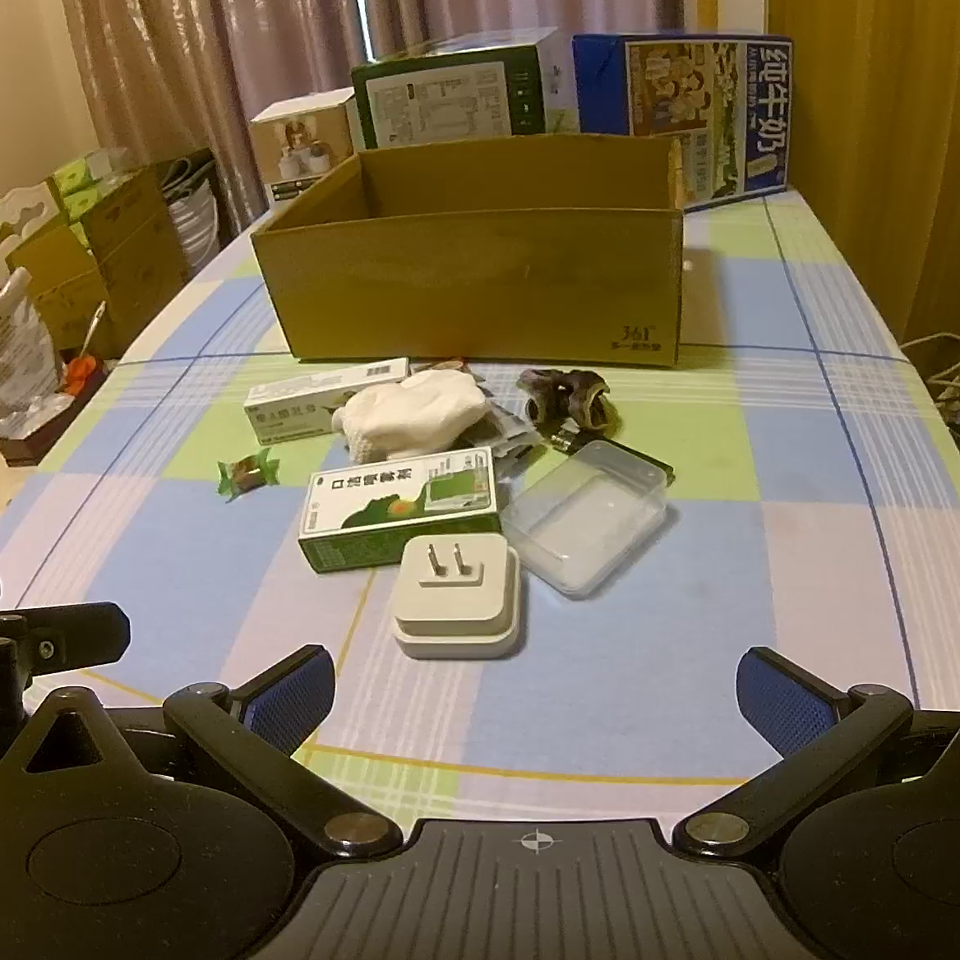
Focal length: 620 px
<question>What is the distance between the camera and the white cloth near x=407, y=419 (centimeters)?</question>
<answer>Roughly 36.8 cm from the viewpoint.</answer>
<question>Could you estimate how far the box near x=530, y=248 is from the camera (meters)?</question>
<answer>It's about 0.408 m away.</answer>
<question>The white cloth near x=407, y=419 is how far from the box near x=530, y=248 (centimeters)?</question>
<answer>About 15.3 cm apart.</answer>
